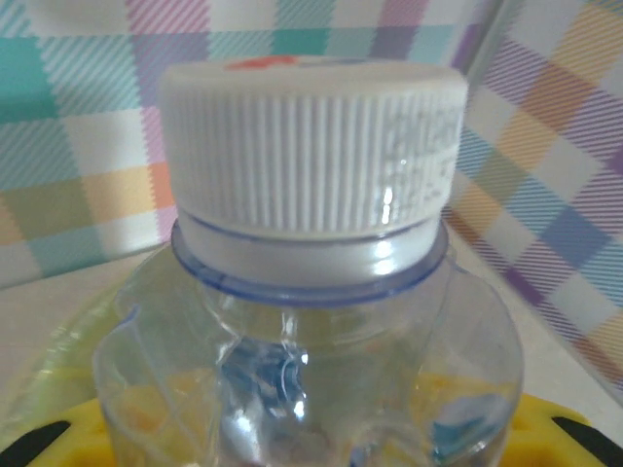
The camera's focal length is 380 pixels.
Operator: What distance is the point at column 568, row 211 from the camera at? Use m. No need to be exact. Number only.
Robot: 0.67
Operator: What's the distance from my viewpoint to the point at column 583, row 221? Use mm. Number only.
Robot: 653
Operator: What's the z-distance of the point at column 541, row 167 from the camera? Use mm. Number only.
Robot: 688
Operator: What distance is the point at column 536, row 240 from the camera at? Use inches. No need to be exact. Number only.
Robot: 29
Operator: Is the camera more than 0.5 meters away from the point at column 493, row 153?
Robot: yep
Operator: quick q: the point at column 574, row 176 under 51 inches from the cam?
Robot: yep
